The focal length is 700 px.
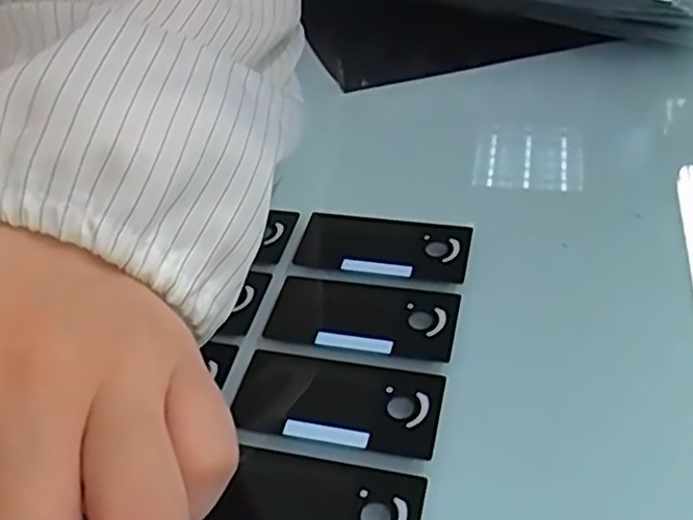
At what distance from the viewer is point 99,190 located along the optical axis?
6.79 inches

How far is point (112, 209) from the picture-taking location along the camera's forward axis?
0.570 ft

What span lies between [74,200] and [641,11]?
0.26 metres

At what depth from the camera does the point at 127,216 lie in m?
0.17

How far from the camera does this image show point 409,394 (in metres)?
0.20

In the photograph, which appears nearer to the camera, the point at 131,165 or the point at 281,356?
the point at 131,165

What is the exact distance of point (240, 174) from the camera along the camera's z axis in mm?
196

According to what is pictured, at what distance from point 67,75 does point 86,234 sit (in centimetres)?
4.2

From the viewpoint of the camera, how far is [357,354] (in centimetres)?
21.2

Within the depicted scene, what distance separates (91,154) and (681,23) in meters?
0.27

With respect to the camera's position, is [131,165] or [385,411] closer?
[131,165]

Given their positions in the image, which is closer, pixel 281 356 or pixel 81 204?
pixel 81 204

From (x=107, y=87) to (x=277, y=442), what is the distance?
10.6 cm

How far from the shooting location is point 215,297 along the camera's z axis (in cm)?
19.2

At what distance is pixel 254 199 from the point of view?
198 millimetres

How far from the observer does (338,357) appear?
0.21 metres

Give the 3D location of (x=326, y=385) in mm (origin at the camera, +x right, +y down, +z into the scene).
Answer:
(-6, 37, 208)

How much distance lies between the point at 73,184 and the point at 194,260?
0.04m

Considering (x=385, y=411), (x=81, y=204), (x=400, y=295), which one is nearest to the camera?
(x=81, y=204)

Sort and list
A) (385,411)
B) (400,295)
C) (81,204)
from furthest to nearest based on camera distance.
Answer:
(400,295) → (385,411) → (81,204)

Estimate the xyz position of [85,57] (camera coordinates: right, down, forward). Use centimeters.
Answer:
(-6.9, -5.3, 18.5)

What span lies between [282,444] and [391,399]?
0.03 m

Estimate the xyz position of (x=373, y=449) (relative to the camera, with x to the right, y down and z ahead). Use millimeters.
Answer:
(7, 52, 190)
